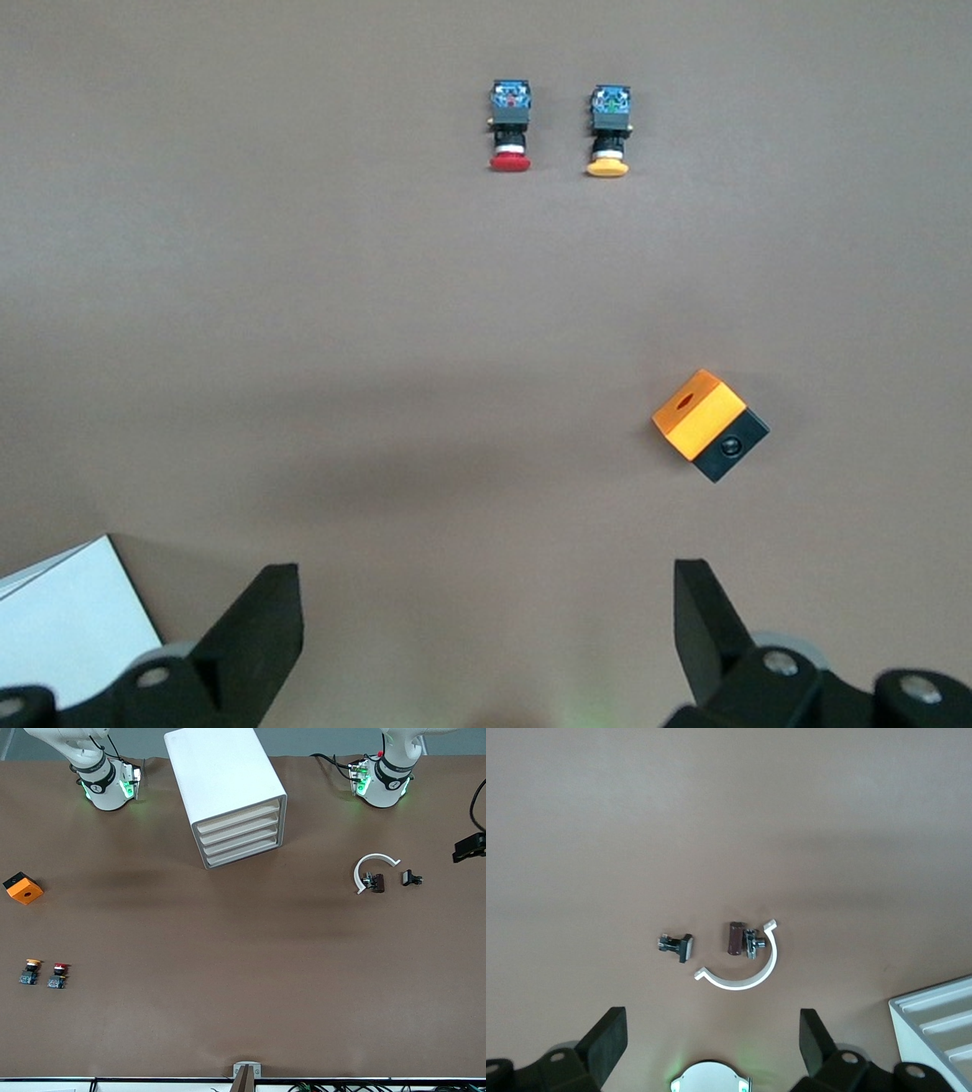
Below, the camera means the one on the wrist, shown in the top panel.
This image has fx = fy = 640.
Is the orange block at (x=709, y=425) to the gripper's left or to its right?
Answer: Right, no doubt.
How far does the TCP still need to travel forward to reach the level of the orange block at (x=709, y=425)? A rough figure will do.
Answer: 403 mm along the approach axis.
